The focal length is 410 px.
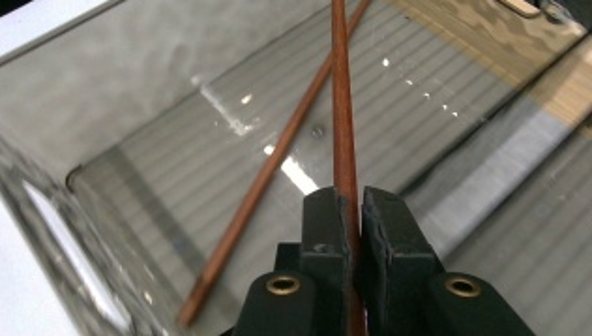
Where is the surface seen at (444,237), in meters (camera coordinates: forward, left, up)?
(0.201, -0.075, -0.035)

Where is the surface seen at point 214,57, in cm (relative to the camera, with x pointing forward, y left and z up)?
(25.1, 4.9, 6.6)

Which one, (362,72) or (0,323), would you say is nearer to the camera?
(0,323)

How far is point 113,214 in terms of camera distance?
0.727ft

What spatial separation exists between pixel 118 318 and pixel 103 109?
0.111 metres

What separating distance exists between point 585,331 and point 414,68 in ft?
0.547

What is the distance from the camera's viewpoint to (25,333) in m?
0.194

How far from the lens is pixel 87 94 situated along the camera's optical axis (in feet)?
0.696

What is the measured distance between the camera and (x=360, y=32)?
0.273m

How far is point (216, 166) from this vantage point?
0.756 ft

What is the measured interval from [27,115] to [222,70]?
0.360 ft

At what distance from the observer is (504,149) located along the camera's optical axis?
22.3cm

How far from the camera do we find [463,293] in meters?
0.064

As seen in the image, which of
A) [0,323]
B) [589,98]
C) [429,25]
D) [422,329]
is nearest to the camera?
[422,329]

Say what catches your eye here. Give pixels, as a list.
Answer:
- reddish-brown chopstick [343,85]

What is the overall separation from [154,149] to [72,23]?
0.255 ft

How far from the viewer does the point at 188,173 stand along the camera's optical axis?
0.754 ft

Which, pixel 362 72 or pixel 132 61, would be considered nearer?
pixel 132 61
